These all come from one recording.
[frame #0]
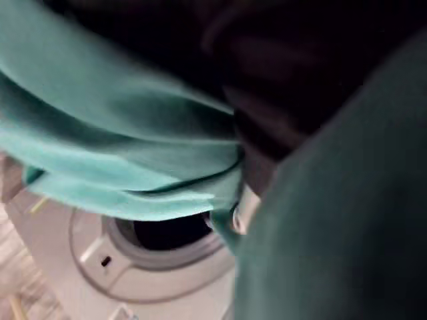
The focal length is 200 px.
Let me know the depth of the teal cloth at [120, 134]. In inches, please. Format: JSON {"result_in": 3.1}
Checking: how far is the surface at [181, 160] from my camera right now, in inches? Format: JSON {"result_in": 3.4}
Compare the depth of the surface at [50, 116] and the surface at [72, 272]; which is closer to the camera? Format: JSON {"result": "surface at [50, 116]"}
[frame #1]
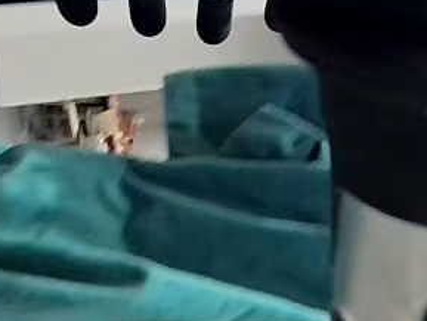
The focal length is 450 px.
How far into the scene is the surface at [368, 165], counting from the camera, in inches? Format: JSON {"result_in": 2.8}
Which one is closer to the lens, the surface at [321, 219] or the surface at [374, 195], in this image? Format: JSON {"result": "surface at [374, 195]"}
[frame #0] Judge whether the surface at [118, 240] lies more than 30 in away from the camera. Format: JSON {"result": false}
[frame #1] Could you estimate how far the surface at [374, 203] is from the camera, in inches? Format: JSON {"result_in": 3.0}
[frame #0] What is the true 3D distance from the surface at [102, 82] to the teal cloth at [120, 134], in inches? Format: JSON {"result_in": 0.7}
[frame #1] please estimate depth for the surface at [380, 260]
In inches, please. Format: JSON {"result_in": 3.3}
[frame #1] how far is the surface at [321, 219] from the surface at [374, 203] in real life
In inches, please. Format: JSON {"result_in": 5.5}
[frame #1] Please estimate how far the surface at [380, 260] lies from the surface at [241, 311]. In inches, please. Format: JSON {"result_in": 3.8}
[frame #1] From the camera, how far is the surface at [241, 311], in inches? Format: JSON {"result_in": 6.7}
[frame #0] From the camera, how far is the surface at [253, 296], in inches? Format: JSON {"result_in": 2.7}
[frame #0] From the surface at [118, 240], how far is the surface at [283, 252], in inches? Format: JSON {"result_in": 15.7}
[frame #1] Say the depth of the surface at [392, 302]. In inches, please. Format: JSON {"result_in": 3.4}
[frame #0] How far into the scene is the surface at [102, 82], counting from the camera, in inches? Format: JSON {"result_in": 2.7}
